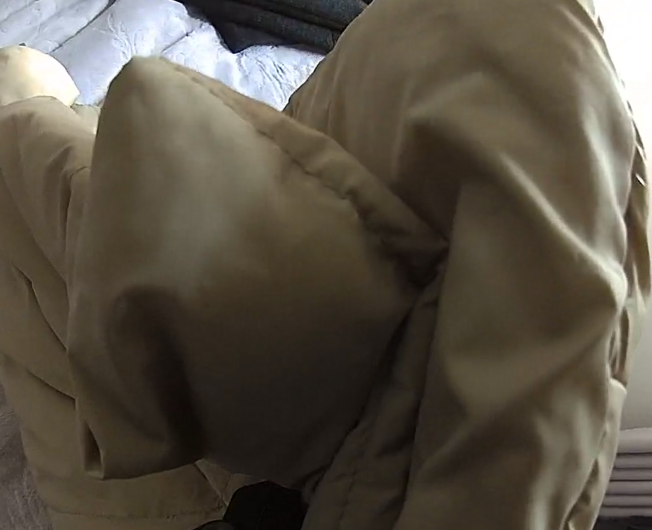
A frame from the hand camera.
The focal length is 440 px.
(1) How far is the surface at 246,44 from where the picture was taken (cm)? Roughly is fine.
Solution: 38 cm.
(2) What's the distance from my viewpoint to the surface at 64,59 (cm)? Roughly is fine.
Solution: 29 cm.
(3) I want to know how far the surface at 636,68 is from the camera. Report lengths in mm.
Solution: 766 mm.
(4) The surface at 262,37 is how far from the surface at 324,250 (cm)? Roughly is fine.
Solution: 40 cm.
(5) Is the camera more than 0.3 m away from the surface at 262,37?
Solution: Yes.
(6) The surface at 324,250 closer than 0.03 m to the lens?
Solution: No.
